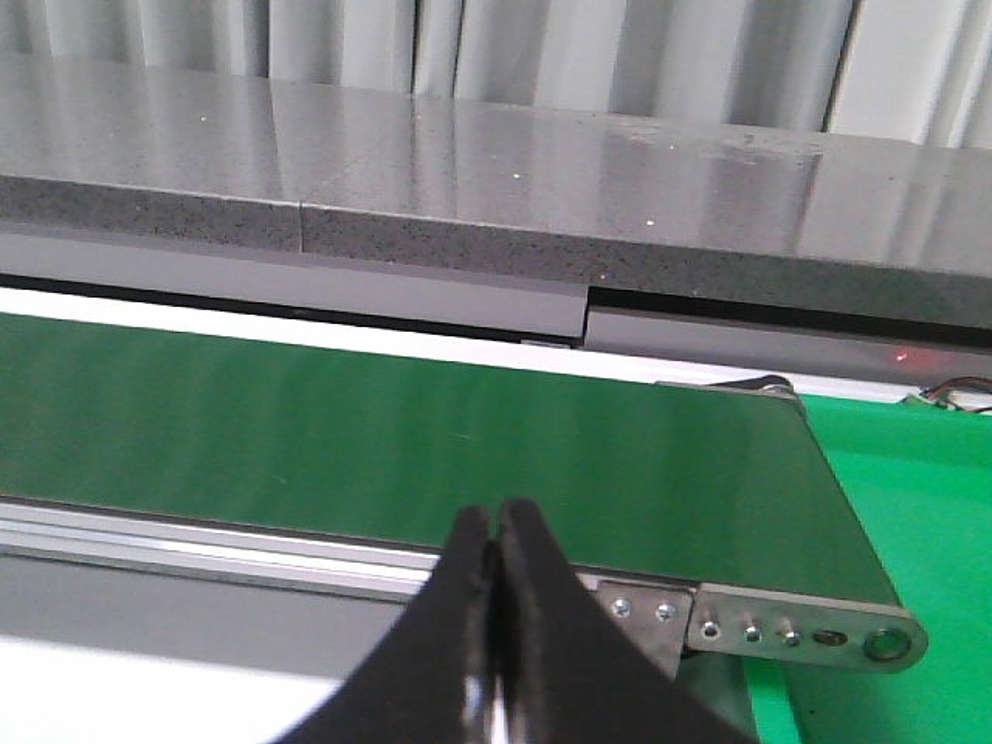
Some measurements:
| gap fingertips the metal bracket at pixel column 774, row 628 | 19.8 cm |
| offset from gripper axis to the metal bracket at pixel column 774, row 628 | right by 9.9 cm; down by 11.8 cm |
